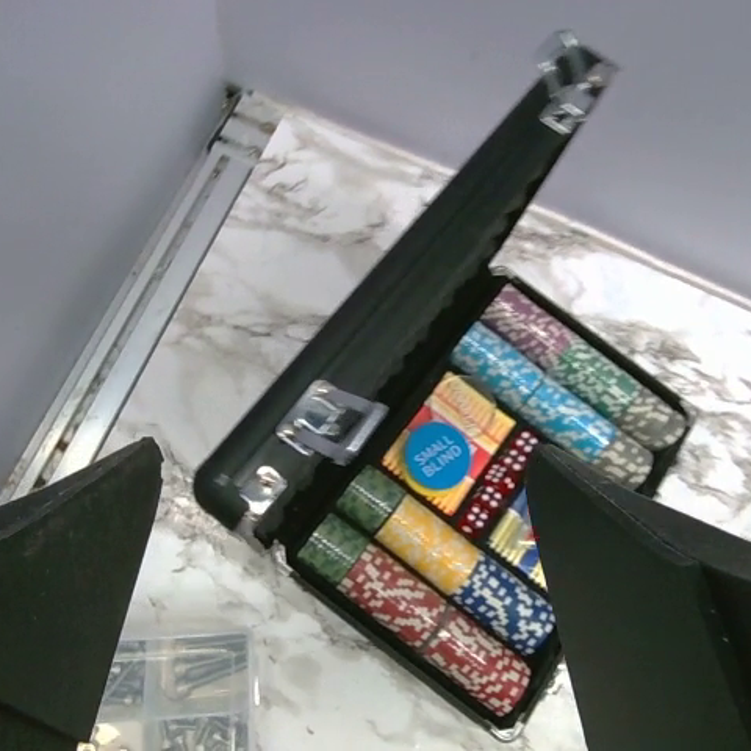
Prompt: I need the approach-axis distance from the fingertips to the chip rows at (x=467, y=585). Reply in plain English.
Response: The approach depth from the fingertips to the chip rows at (x=467, y=585) is about 8.1 cm.

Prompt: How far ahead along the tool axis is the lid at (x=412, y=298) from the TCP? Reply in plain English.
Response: Only counting the approach direction, the lid at (x=412, y=298) is forward of the fingertip plane by 10.9 cm.

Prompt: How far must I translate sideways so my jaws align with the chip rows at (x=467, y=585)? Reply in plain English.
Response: In the left-right direction, the chip rows at (x=467, y=585) is displaced from the claw by 7.4 cm to the right.

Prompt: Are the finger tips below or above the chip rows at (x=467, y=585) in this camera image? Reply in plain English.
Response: The finger tips appear above the chip rows at (x=467, y=585) in the camera image.

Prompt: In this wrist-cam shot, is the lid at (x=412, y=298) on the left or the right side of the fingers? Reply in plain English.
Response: The side of the gripper that the lid at (x=412, y=298) is on is the right.

